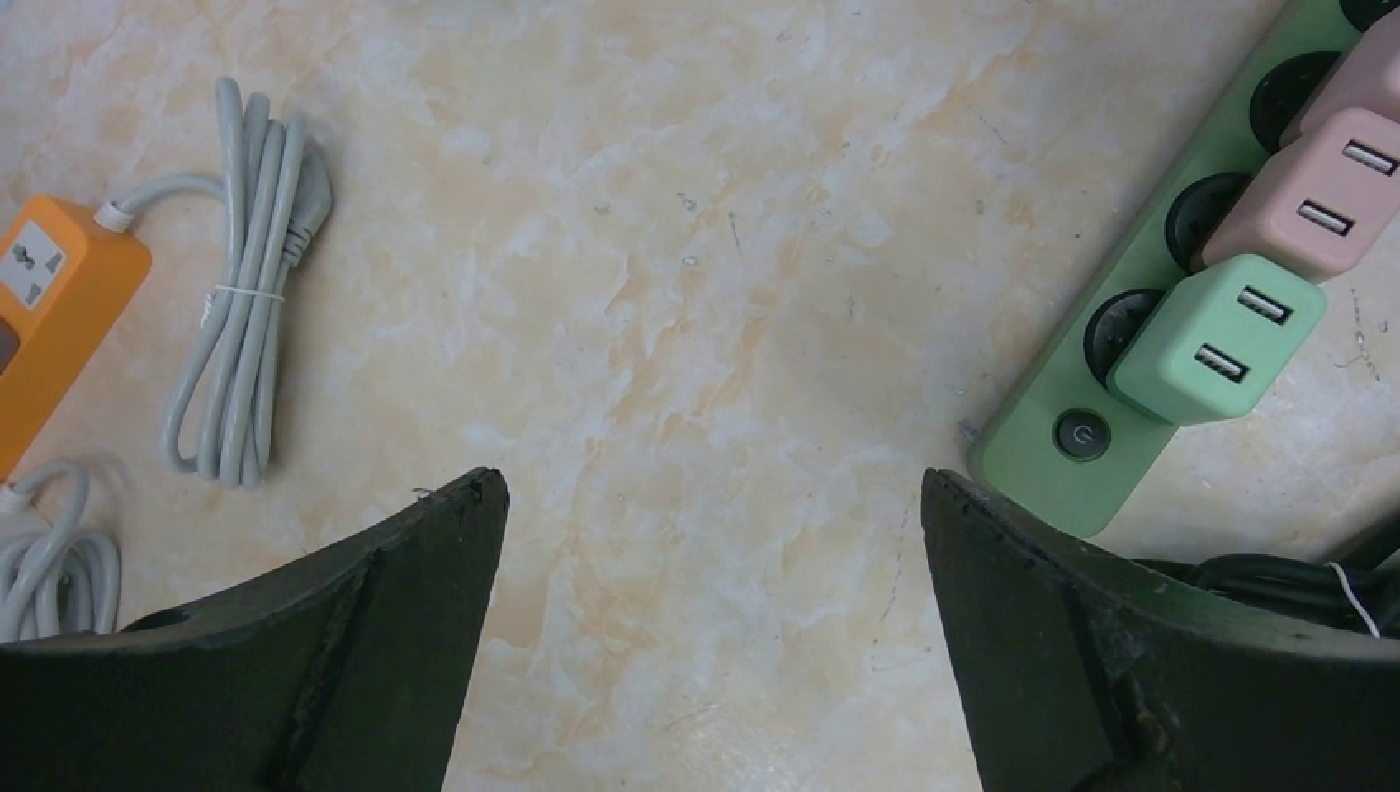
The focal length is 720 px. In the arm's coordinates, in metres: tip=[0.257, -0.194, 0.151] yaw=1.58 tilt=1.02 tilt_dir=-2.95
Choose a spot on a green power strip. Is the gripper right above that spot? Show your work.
Green power strip: at (1067, 449)
Going straight down, the gripper lands at: (808, 486)
Offset right in the image ≈ 0.089 m
Offset up in the image ≈ 0.012 m
Image right, in the arm's axes = (cos(yaw), sin(yaw)) = (cos(1.58), sin(1.58)) = (-0.009, 1.000)
Image up, in the arm's axes = (-sin(yaw), cos(yaw)) = (-1.000, -0.009)
Move = offset right × image right + offset up × image up = 0.089 × (-0.009, 1.000) + 0.012 × (-1.000, -0.009) = (-0.013, 0.089) m
Target = tip + move = (0.257, -0.194) + (-0.013, 0.089) = (0.244, -0.105) m
Length of the move = √((-0.013)² + 0.089²) = 0.090 m
Lined up (within 0.02 m)? 0.090 ≥ 0.02, so no
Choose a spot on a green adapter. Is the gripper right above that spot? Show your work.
Green adapter: at (1232, 322)
Going straight down, the gripper lands at: (808, 486)
Offset right in the image ≈ 0.121 m
Offset up in the image ≈ 0.042 m
Image right, in the arm's axes = (cos(yaw), sin(yaw)) = (cos(1.58), sin(1.58)) = (-0.009, 1.000)
Image up, in the arm's axes = (-sin(yaw), cos(yaw)) = (-1.000, -0.009)
Move = offset right × image right + offset up × image up = 0.121 × (-0.009, 1.000) + 0.042 × (-1.000, -0.009) = (-0.043, 0.121) m
Target = tip + move = (0.257, -0.194) + (-0.043, 0.121) = (0.214, -0.073) m
Length of the move = √((-0.043)² + 0.121²) = 0.128 m
Lined up (within 0.02 m)? 0.128 ≥ 0.02, so no
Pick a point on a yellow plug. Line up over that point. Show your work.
Yellow plug: at (75, 268)
Going straight down, the gripper lands at: (808, 486)
Offset right in the image ≈ -0.341 m
Offset up in the image ≈ 0.102 m
Image right, in the arm's axes = (cos(yaw), sin(yaw)) = (cos(1.58), sin(1.58)) = (-0.009, 1.000)
Image up, in the arm's axes = (-sin(yaw), cos(yaw)) = (-1.000, -0.009)
Move = offset right × image right + offset up × image up = -0.341 × (-0.009, 1.000) + 0.102 × (-1.000, -0.009) = (-0.099, -0.342) m
Target = tip + move = (0.257, -0.194) + (-0.099, -0.342) = (0.158, -0.536) m
Length of the move = √((-0.099)² + (-0.342)²) = 0.356 m
Lined up already (within 0.02 m)? 0.356 ≥ 0.02, so no
